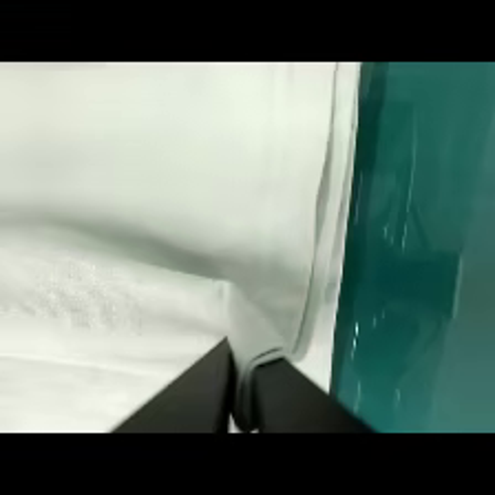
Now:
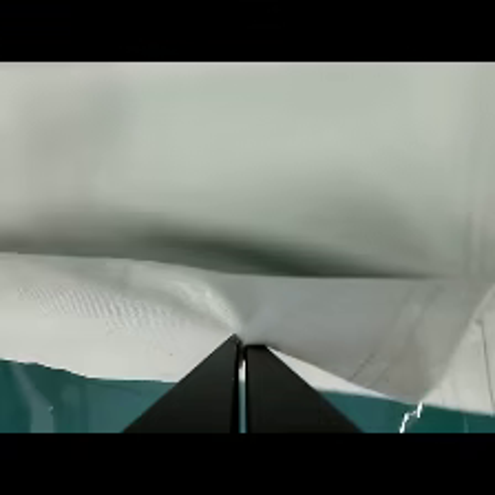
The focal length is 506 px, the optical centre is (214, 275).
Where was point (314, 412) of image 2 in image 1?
on the gripper
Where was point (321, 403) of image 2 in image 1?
on the gripper
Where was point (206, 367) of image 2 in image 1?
on the gripper
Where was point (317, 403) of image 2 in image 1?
on the gripper
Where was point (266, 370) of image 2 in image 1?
on the gripper
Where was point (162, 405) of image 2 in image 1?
on the gripper
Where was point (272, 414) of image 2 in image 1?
on the gripper
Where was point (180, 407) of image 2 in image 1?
on the gripper
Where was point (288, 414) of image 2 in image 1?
on the gripper
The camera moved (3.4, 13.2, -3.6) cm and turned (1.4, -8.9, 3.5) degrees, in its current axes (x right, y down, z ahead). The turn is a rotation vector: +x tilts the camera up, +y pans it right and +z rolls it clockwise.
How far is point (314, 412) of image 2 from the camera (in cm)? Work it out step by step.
In image 1: it moves with the camera, so can't triangulate
Depth by eye ≈ 11.4 cm
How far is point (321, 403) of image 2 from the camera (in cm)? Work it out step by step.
In image 1: it moves with the camera, so can't triangulate
Depth by eye ≈ 11.9 cm
